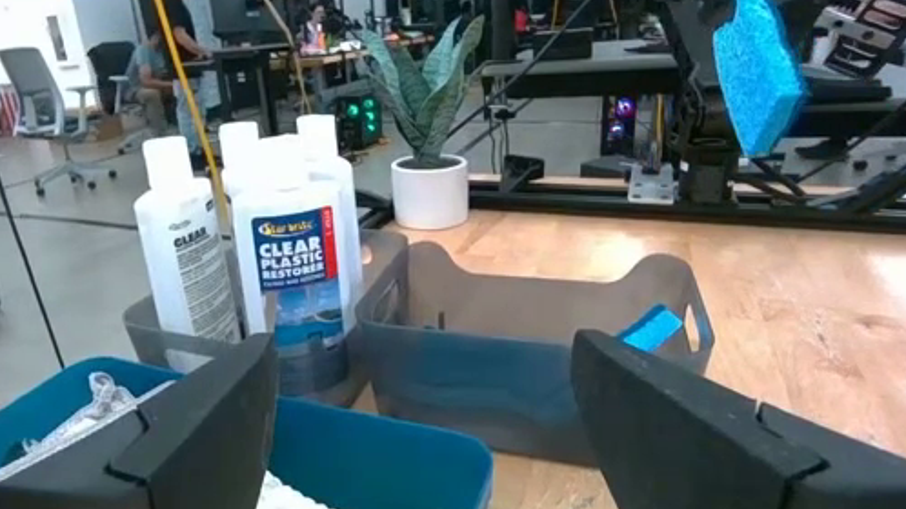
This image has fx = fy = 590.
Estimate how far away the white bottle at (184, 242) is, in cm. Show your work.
Actual size ≈ 5.0 cm
Edge pixels: (145, 251), (221, 235)
Size in the image = √((221 - 145)² + (251 - 235)²) = 78 px
Depth = focal length × actual size / size in the image = 590 × 5.0 / 78 = 37.8 cm
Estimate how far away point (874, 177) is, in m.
0.616
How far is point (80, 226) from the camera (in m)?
3.680
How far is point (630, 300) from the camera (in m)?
0.405
